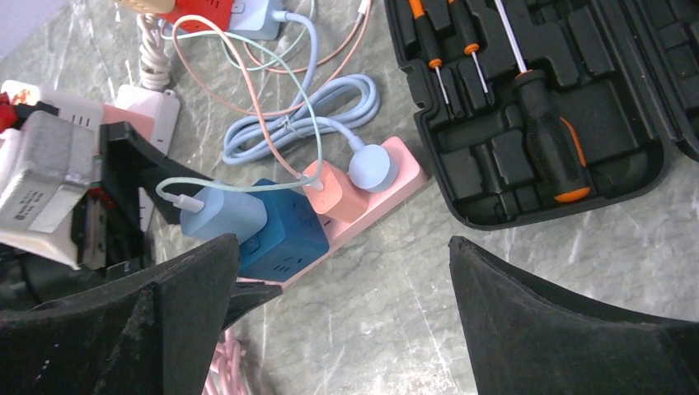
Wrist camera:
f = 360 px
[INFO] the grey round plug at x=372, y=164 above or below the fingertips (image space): above
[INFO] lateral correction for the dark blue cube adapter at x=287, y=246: left by 2 inches
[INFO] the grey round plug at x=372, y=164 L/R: right
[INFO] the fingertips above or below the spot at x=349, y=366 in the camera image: above
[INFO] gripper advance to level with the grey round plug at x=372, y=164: 5 inches
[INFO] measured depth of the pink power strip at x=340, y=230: 12 inches
